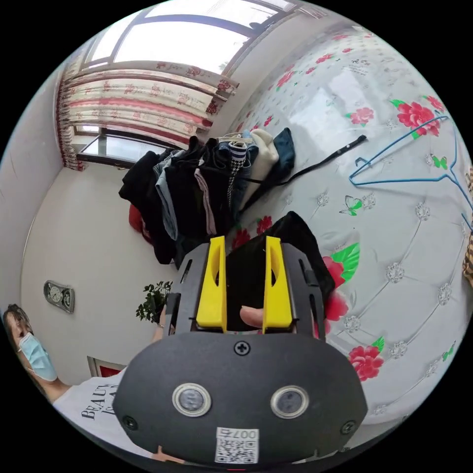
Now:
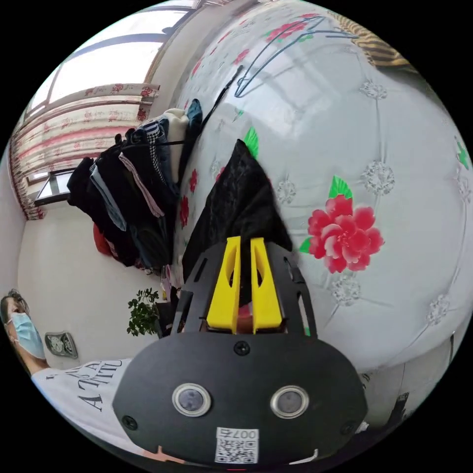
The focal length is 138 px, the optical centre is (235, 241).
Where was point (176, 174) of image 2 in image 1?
[243, 203]
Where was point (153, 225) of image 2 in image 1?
[201, 239]
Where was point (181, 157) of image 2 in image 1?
[255, 191]
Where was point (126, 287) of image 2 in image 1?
[145, 267]
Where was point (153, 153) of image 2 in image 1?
[231, 181]
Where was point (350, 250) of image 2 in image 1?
[361, 373]
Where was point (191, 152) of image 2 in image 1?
[269, 192]
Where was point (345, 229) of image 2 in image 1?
[366, 364]
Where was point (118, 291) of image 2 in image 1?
[136, 268]
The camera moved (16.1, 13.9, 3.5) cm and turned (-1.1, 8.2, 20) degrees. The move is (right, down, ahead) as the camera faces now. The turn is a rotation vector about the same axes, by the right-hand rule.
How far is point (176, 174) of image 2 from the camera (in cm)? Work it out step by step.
Same point in image 1: (243, 203)
Lens distortion: too large to triangulate
Depth by eye ≈ 54.5 cm
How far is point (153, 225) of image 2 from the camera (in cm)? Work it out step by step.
Same point in image 1: (201, 239)
Lens distortion: too large to triangulate
Depth by eye ≈ 66.5 cm
